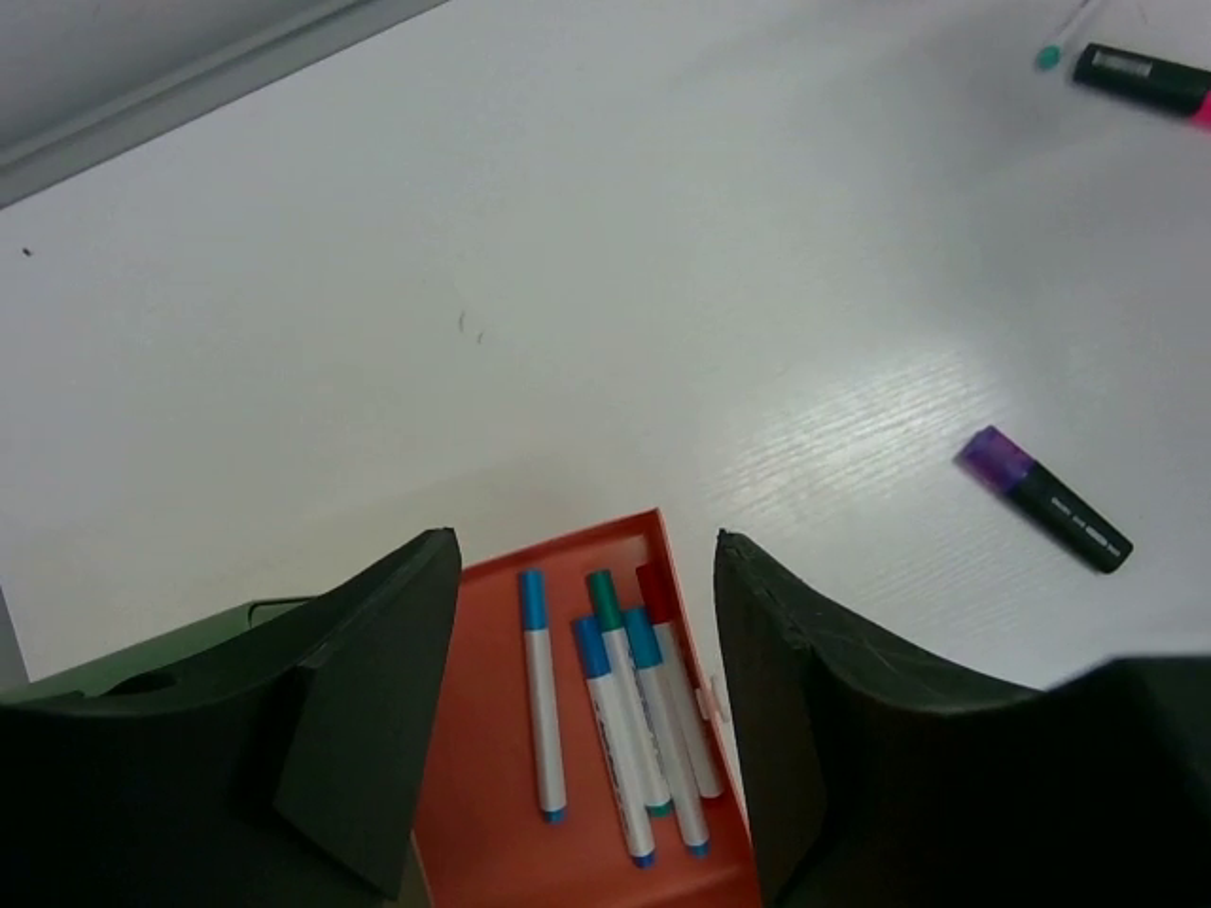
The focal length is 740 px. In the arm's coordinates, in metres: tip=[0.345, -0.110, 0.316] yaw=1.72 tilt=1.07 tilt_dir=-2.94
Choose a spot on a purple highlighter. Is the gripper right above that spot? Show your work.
Purple highlighter: pixel (990, 454)
Going straight down, the gripper lands at: (639, 579)
Error right in the picture ≈ 0.201 m
Error up in the picture ≈ 0.070 m
Picture right, in the arm's axes = (cos(yaw), sin(yaw)) = (cos(1.72), sin(1.72)) = (-0.149, 0.989)
Picture up, in the arm's axes = (-sin(yaw), cos(yaw)) = (-0.989, -0.149)
Move = error right × picture right + error up × picture up = 0.201 × (-0.149, 0.989) + 0.070 × (-0.989, -0.149) = (-0.099, 0.188) m
Goal = tip + move = (0.345, -0.110) + (-0.099, 0.188) = (0.246, 0.078) m
Distance to move = √((-0.099)² + 0.188²) = 0.212 m
Lined up (within 0.02 m)? 0.212 ≥ 0.02, so no
